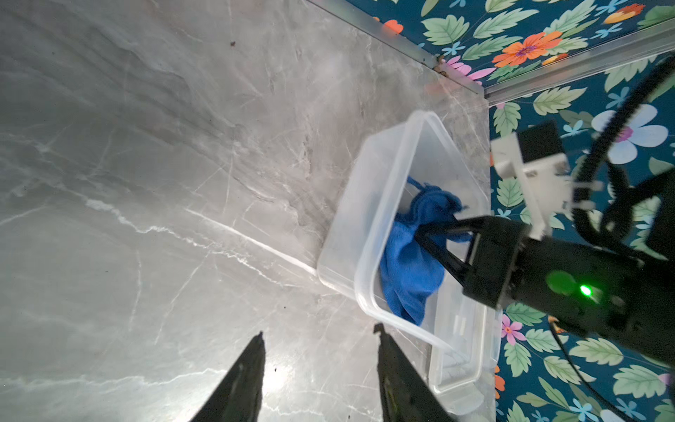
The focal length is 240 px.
Question: is it lined up with the blue cloth at pixel (411, 273) within 0.049 m or not
Answer: No

Question: How much more forward travel do the fingers need to be level with the blue cloth at pixel (411, 273) in metres? Roughly is fine.
Answer: 0.13

